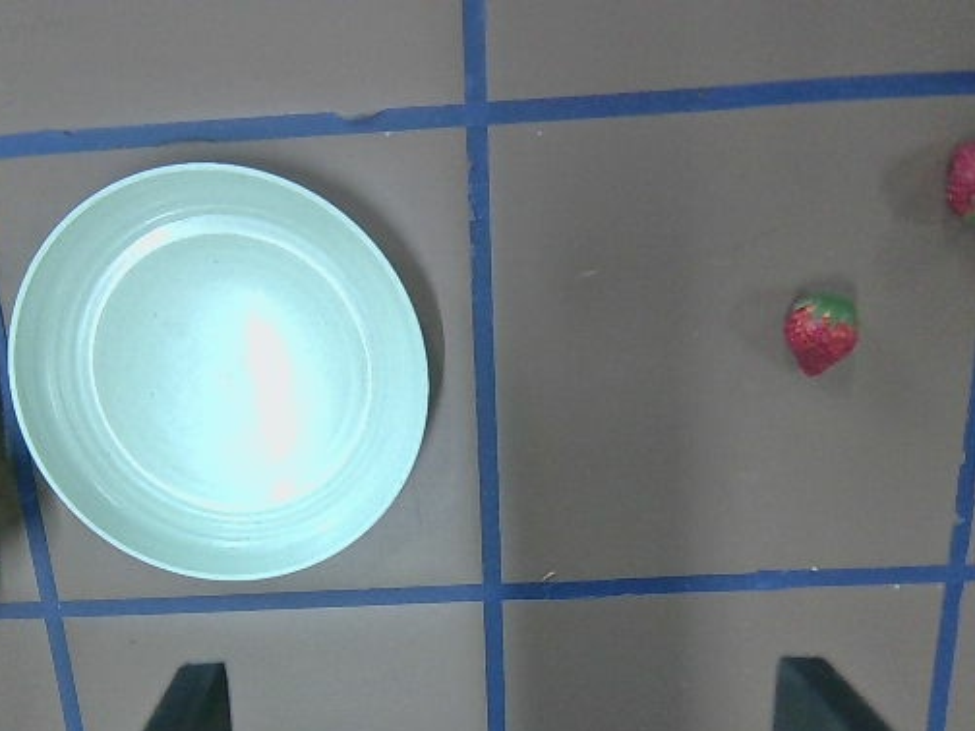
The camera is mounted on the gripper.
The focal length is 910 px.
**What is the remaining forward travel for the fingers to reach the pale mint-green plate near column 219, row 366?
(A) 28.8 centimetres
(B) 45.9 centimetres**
A

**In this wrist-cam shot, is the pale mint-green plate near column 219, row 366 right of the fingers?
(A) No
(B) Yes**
A

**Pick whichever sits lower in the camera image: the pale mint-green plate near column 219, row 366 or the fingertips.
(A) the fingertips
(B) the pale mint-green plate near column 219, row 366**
A

